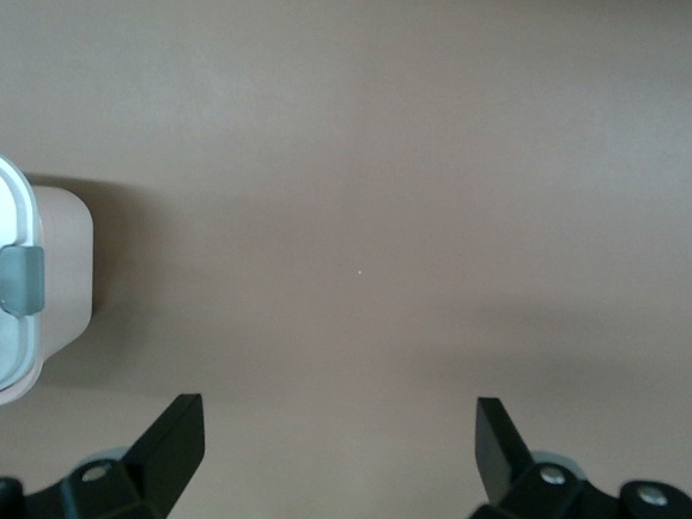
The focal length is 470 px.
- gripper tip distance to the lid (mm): 407
